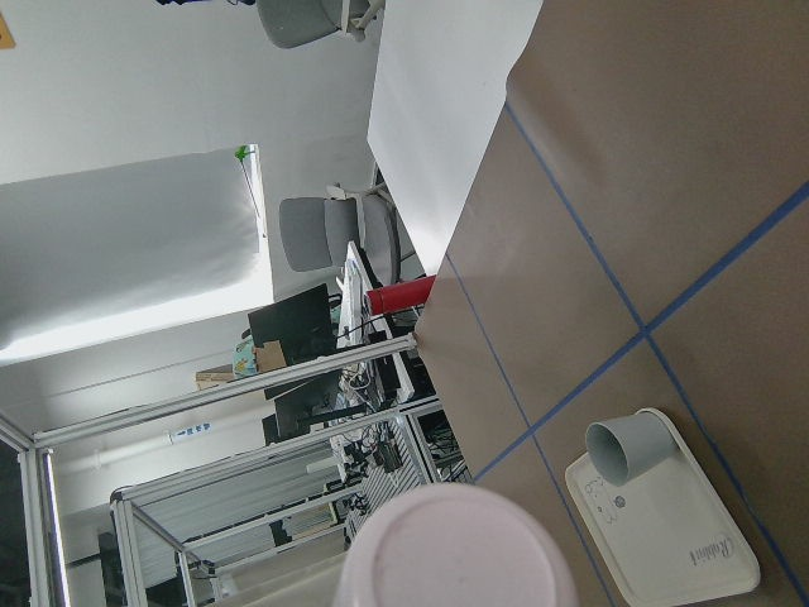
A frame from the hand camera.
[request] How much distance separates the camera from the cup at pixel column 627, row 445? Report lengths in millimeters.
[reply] ~666 millimeters
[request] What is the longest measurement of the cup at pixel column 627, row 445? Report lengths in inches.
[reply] ~3.8 inches
